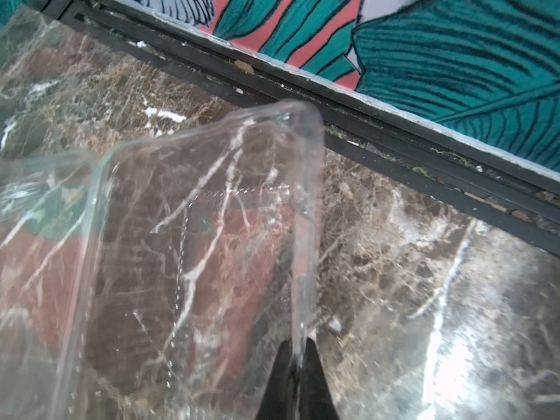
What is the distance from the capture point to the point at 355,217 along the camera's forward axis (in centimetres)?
16.6

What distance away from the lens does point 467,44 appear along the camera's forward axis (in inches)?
6.23

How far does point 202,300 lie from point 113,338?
7.0 cm

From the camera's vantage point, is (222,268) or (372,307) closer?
(372,307)

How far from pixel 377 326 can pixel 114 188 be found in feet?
0.743

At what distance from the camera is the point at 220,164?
19.3cm

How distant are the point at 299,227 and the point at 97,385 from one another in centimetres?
17.5

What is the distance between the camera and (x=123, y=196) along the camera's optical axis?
7.99 inches

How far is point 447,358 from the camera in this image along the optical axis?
0.136 metres

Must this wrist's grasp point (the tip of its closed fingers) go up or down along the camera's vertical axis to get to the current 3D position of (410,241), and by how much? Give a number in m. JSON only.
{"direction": "up", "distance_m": 0.033}

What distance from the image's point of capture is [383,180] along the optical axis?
0.556 feet

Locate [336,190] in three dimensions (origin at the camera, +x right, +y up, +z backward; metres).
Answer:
(0.042, 0.013, -0.174)

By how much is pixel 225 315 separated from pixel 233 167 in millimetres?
103

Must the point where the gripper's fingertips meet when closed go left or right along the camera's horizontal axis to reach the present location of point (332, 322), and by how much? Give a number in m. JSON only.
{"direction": "right", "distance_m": 0.029}

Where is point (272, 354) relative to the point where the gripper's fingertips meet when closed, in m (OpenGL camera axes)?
(-0.011, -0.036, -0.061)

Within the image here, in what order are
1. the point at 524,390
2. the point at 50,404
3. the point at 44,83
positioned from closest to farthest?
1. the point at 524,390
2. the point at 50,404
3. the point at 44,83

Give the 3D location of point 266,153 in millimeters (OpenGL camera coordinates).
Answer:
(-10, 41, -187)

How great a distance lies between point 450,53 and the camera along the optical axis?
0.167 m

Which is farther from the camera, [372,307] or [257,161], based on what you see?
[257,161]

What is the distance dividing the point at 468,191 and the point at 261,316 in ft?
0.549

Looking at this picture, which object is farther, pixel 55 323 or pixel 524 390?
pixel 55 323

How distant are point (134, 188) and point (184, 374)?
0.457 ft

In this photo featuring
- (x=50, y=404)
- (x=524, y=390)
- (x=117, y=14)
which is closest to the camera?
(x=524, y=390)

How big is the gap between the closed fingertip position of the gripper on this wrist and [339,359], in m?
0.072

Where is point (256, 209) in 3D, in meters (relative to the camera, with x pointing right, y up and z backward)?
(-0.017, 0.000, -0.178)

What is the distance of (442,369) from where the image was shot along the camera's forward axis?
0.135 m

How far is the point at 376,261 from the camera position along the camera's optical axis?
0.157 m
